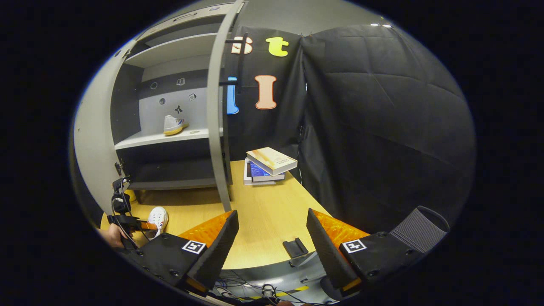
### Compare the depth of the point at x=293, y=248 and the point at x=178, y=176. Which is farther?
I think the point at x=178, y=176.

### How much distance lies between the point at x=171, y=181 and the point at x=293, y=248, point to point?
It comes to 20.0 in.

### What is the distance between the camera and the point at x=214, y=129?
I'd say 6.5 in.

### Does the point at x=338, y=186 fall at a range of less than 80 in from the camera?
Yes

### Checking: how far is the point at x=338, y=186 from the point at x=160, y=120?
Roughly 45.8 in.

